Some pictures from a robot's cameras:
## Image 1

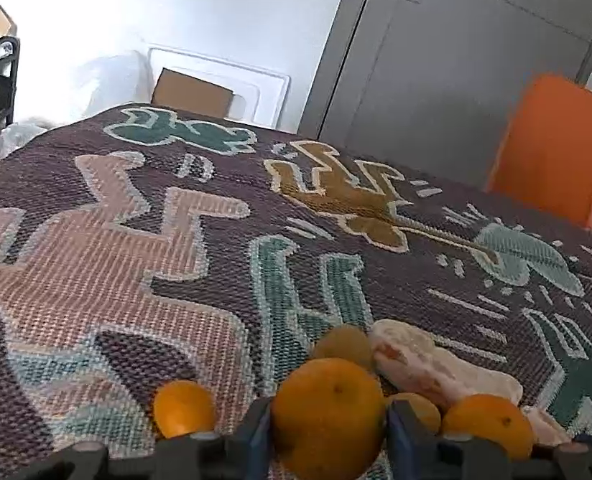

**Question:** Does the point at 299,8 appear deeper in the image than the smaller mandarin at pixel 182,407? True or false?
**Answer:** True.

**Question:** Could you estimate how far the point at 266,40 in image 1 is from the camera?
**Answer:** 160.8 cm.

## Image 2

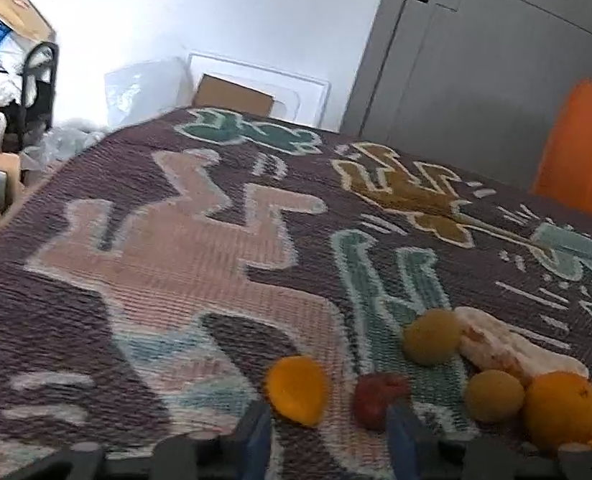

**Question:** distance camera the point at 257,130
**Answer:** 49.2 cm.

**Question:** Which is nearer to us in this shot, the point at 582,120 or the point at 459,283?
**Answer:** The point at 459,283.

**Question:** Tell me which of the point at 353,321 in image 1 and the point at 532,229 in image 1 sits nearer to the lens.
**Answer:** The point at 353,321 in image 1.

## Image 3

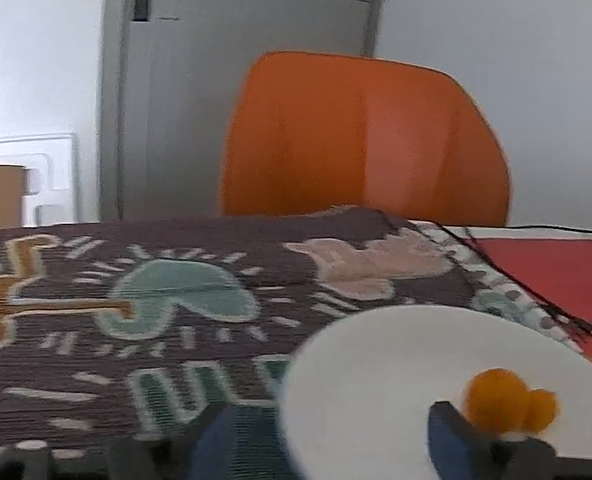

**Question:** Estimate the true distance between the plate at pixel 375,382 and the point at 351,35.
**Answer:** 162.0 cm.

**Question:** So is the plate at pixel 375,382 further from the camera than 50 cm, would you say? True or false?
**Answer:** False.

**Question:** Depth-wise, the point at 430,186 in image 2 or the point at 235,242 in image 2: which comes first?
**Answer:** The point at 235,242 in image 2.

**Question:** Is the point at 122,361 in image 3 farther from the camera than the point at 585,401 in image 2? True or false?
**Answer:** True.

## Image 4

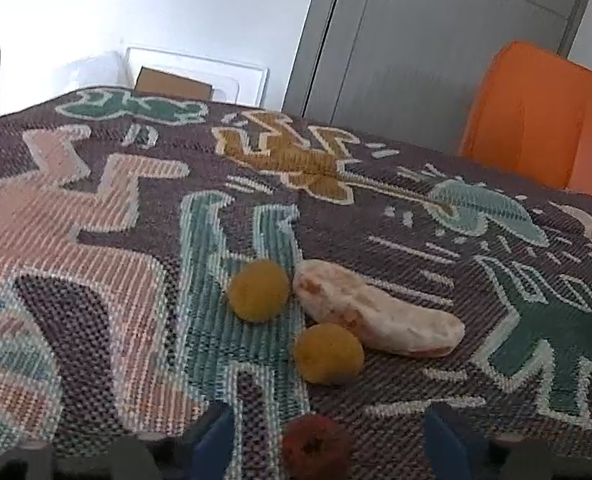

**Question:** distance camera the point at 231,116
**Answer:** 48.2 cm.

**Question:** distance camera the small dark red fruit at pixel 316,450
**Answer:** 16.5 cm.

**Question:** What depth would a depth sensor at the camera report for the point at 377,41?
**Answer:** 162.4 cm.

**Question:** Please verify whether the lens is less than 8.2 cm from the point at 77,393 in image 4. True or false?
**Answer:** False.

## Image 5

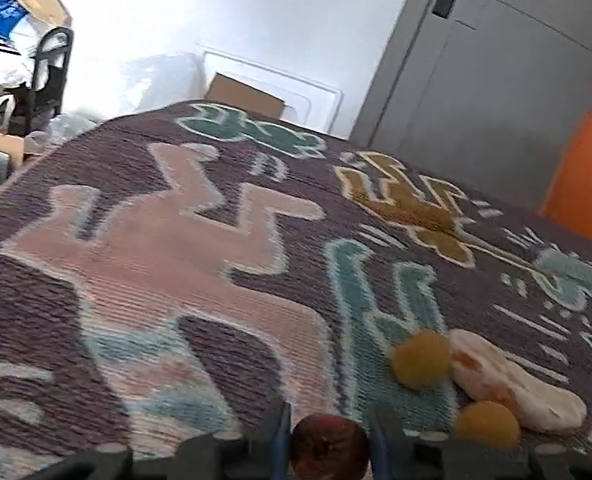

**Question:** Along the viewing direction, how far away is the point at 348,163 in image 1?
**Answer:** 49.4 cm.

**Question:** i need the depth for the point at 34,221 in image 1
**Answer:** 28.2 cm.

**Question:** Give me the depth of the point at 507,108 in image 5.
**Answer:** 164.0 cm.

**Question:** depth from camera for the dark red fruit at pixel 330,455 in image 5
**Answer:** 12.3 cm.

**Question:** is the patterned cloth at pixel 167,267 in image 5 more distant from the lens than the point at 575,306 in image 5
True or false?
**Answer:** False.

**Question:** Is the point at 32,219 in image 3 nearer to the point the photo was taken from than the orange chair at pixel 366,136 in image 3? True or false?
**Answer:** False.

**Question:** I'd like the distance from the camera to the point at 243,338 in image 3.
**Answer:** 35.1 cm.

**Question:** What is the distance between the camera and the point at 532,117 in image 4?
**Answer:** 77.3 cm.

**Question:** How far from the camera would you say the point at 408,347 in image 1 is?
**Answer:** 25.2 cm.

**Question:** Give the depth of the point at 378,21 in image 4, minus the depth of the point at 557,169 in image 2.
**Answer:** 86.2 cm.

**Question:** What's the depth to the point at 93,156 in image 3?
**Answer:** 159.3 cm.

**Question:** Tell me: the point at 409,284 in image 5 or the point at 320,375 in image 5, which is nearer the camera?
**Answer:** The point at 320,375 in image 5.

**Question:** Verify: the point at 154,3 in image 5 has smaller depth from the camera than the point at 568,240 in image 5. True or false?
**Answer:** False.

